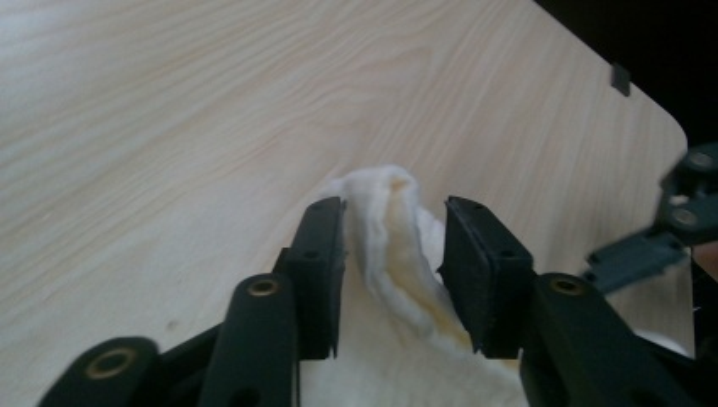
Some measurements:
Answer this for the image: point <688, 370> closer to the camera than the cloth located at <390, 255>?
Yes

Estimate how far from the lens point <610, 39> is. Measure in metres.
0.434 m

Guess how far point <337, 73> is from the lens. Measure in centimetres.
20.6 cm

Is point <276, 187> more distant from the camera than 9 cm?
Yes

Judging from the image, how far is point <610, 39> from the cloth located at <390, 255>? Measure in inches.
18.4 in

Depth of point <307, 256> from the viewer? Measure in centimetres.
7.5 cm

